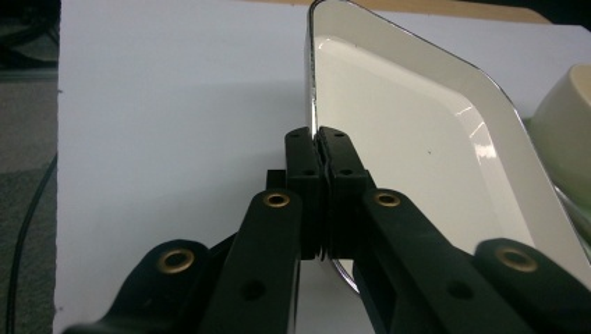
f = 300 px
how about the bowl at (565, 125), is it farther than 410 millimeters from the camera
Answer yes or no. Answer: No.
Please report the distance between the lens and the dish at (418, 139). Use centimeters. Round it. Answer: Approximately 21 centimeters.
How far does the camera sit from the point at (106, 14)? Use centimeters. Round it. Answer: Approximately 23 centimeters.
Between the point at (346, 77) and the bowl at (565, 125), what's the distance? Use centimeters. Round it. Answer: Approximately 16 centimeters.
